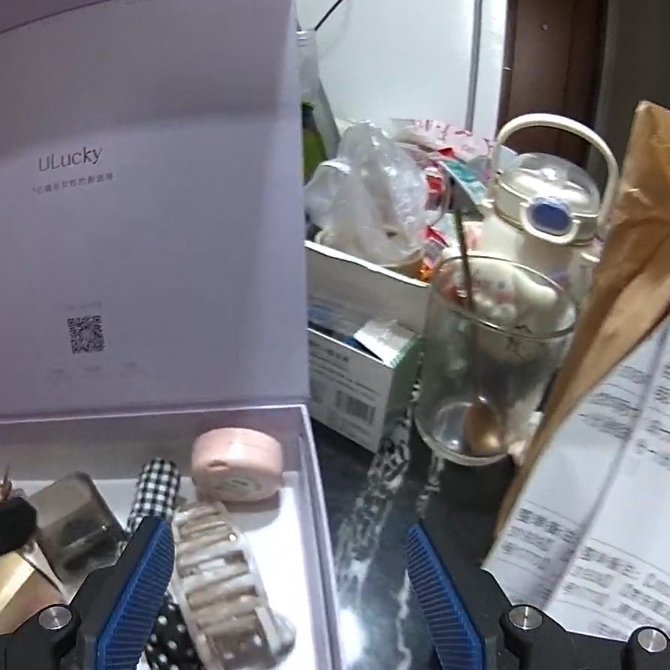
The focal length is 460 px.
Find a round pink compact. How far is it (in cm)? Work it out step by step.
Position in the image: (234, 464)
Edges: (191, 465), (282, 465)
Span in pixels = 282 − 191 = 91 px
True span ≈ 4.7 cm
Depth = focal length × true span ÷ span in pixels = 460 × 4.7 ÷ 91 = 23.8 cm
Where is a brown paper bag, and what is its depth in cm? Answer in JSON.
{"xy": [651, 277], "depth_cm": 10.9}
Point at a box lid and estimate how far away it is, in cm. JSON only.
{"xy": [106, 186], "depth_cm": 18.9}
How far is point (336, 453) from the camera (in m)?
0.291
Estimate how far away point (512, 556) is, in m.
0.149
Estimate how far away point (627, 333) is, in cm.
10.9
